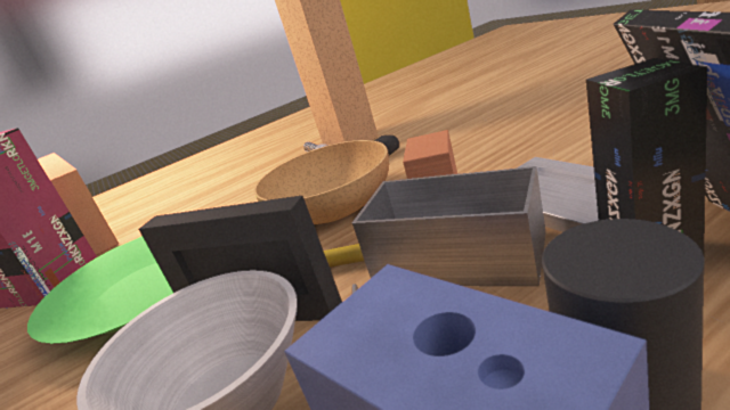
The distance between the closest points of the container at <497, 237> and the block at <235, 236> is 2.7 cm.
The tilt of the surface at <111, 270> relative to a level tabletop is 29°.
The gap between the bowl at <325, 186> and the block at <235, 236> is 9.3 cm.
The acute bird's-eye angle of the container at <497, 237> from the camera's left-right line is 22°.
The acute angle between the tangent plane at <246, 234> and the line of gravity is 0°.
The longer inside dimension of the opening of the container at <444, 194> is 11.9 cm.
